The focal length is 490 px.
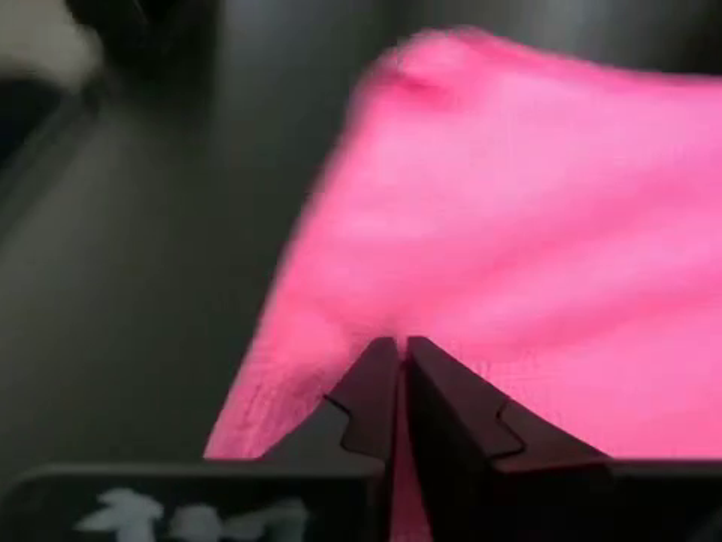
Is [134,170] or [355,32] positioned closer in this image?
[134,170]

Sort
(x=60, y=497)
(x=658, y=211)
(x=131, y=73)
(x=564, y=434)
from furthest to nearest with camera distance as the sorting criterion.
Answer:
(x=131, y=73), (x=658, y=211), (x=564, y=434), (x=60, y=497)

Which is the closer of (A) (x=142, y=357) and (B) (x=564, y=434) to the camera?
(B) (x=564, y=434)

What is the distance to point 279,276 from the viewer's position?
0.412 feet

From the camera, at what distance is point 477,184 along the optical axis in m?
0.14

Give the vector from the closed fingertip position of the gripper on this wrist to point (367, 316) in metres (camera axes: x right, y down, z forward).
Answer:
(-0.007, -0.008, 0.011)

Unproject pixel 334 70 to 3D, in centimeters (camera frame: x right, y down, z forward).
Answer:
(-0.9, -6.7, 16.3)

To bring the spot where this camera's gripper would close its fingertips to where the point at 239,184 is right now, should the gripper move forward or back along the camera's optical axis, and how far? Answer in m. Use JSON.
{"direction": "forward", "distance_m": 0.030}

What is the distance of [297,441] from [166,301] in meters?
0.07

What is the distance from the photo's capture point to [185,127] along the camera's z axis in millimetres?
150

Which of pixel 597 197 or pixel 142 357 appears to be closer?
pixel 142 357

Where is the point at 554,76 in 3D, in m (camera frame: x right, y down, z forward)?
(0.063, -0.063, 0.160)

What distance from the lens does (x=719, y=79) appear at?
162mm

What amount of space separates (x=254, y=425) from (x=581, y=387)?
74 millimetres

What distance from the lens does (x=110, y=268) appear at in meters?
0.13

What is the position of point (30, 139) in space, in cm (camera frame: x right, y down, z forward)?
(-10.3, -4.1, 14.9)

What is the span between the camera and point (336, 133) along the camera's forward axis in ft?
0.49

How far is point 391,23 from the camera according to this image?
6.87 inches

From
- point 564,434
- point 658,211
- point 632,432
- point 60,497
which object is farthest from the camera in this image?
point 658,211

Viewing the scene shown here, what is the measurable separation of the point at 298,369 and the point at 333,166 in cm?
6.1

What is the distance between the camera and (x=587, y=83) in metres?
0.16

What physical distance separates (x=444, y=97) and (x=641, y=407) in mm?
104

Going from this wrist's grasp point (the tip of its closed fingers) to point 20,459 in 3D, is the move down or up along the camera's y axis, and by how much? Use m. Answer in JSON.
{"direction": "down", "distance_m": 0.022}

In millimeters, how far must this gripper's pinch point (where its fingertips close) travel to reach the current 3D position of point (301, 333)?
25

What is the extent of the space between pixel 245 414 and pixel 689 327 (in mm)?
108

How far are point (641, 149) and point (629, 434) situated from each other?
3.35 inches

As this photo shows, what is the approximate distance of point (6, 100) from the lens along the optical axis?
6.14 inches
